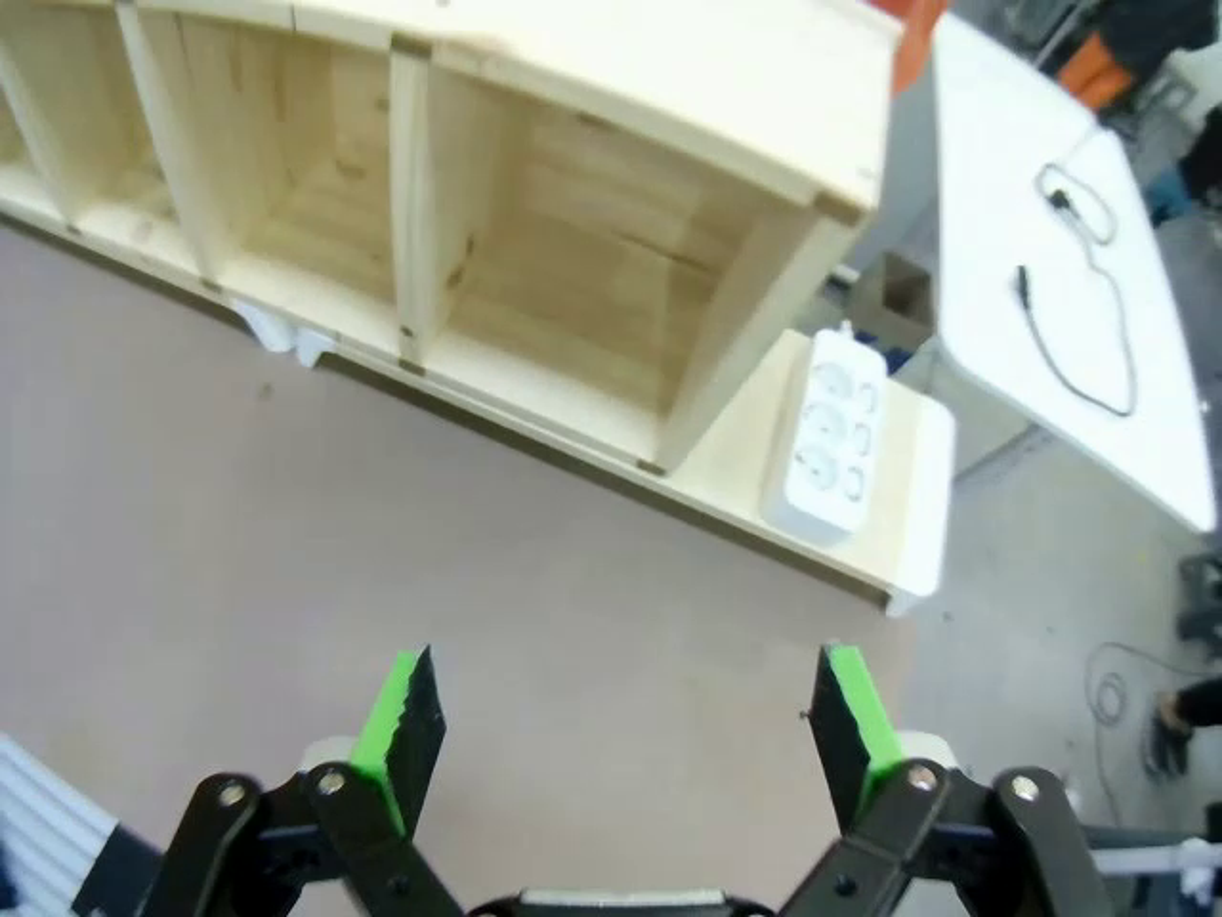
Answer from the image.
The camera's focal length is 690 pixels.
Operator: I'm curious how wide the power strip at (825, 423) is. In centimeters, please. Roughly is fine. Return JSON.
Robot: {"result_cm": 8}
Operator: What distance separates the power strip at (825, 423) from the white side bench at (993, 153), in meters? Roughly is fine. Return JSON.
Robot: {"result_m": 0.89}
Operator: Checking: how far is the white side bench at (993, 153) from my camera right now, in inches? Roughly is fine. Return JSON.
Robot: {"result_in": 40}
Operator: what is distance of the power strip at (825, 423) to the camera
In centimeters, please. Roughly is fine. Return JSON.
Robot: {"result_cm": 52}
